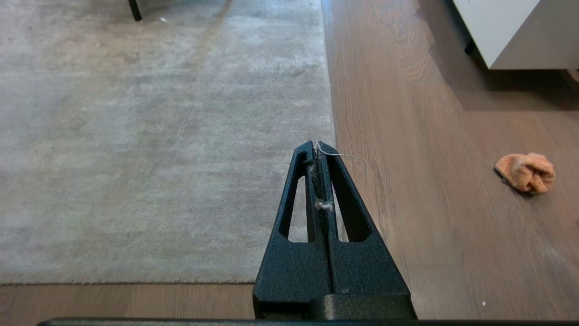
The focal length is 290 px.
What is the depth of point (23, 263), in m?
0.700
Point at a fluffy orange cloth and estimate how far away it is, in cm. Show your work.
Location: (525, 170)
Endpoints: (519, 190), (529, 153)
Size in the image = √((529 − 519)² + (190 − 153)²) = 38 px
Real size ≈ 10.4 cm
Distance from the camera = focal length × real size / size in the image = 290 × 10.4 / 38 = 79.4 cm
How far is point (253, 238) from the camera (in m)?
0.725
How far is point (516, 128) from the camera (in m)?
0.907
